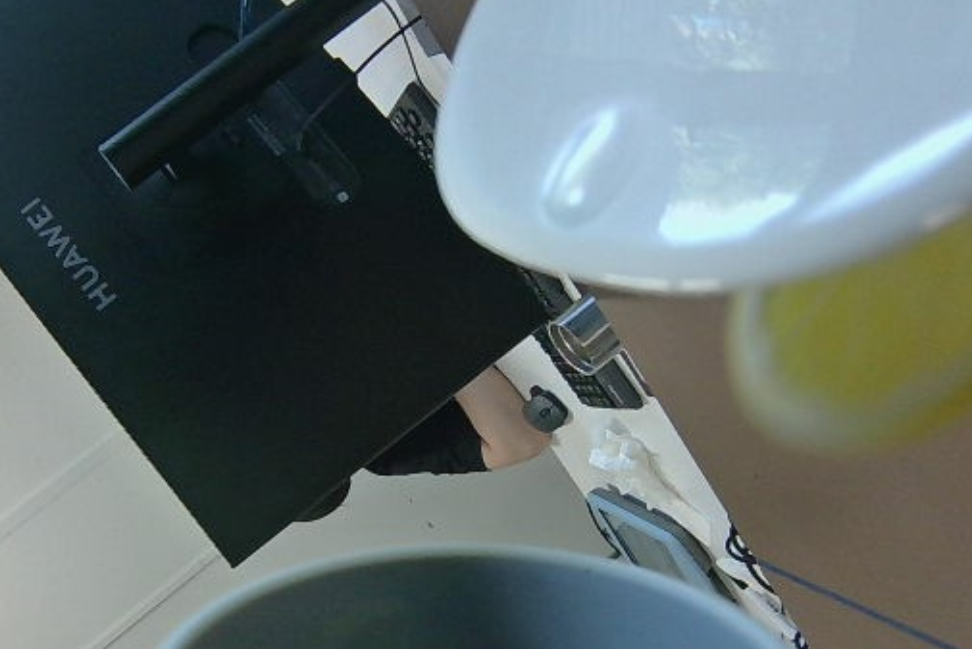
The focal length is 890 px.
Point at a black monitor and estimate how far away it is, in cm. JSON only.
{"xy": [266, 330], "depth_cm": 68.4}
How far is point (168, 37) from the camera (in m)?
0.72
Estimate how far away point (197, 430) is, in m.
0.67
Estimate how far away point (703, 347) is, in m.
0.61
